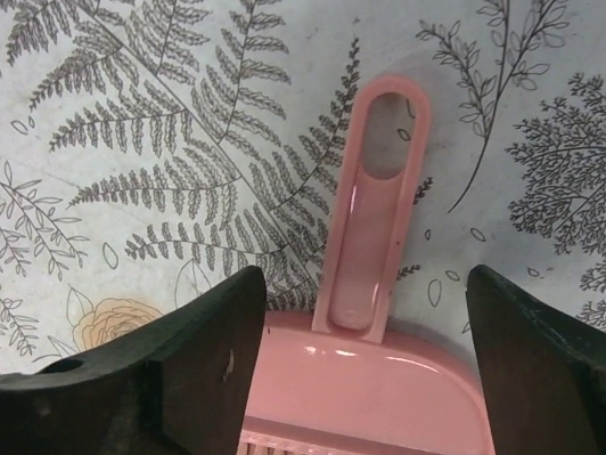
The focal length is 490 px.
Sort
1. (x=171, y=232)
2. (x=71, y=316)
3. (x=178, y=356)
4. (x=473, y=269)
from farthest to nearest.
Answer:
(x=71, y=316)
(x=171, y=232)
(x=473, y=269)
(x=178, y=356)

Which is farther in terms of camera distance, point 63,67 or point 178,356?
point 63,67

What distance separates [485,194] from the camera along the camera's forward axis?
13.6cm

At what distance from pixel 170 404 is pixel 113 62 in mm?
100

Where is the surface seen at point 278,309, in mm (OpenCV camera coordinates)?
(-7, 27, 166)

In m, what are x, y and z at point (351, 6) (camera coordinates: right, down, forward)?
(0.013, -0.056, 0.124)

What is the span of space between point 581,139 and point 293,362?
113 millimetres

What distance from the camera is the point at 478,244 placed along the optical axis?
0.142 meters

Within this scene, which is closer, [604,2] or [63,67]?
[604,2]

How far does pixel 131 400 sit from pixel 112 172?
10.0cm

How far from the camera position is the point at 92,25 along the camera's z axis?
0.459 ft

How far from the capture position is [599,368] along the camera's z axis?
0.067 meters

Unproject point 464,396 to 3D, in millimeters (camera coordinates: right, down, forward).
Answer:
(55, 58, 164)

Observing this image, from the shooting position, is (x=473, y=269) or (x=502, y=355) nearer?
(x=502, y=355)

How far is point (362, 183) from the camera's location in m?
0.141

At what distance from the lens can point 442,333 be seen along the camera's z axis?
0.158 meters

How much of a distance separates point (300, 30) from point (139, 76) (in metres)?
0.048

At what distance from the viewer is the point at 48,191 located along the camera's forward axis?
0.539 ft

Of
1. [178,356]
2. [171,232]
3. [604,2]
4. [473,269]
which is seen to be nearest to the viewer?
[178,356]

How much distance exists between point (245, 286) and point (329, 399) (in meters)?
0.066

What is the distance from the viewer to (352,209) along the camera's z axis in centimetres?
14.4

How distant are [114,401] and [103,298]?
11.8 centimetres

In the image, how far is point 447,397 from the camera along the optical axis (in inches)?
6.53
